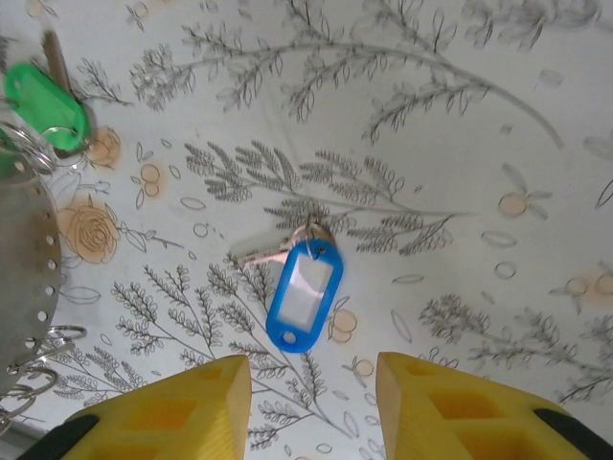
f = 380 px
Suppose this picture is shown in an ordinary, unmirrored preview. Does the green-tagged key @ [42, 101] appear on the right or left side of the blue-tagged key @ [305, 292]?
Answer: Left
Would shifting the gripper slightly leftward, as seen by the camera, bring it nearer to the green-tagged key @ [42, 101]?
Answer: Yes
With y measured upward from the image's bottom edge, which of the blue-tagged key @ [305, 292] or the green-tagged key @ [42, 101] comes first when sorting by y descending?
Answer: The green-tagged key
